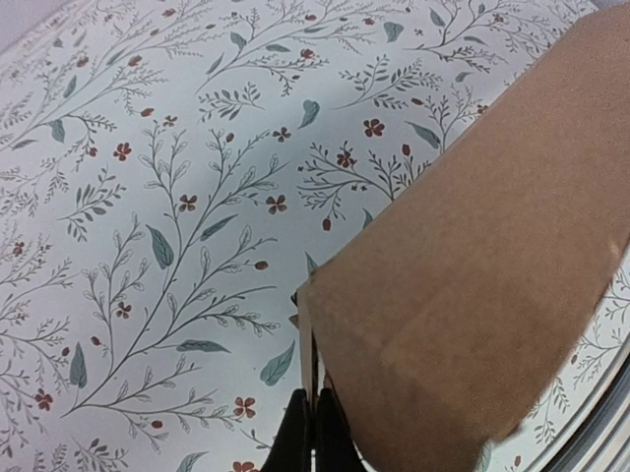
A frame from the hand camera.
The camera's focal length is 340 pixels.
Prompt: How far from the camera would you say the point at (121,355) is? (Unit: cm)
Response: 19.0 centimeters

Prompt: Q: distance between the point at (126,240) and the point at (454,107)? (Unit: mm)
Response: 274 millimeters

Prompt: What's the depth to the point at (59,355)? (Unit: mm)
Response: 187 millimeters

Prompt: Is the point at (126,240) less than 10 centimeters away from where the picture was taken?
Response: no

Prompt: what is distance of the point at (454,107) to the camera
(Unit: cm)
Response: 24.8 centimeters

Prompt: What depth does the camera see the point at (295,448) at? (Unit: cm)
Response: 6.2 centimeters

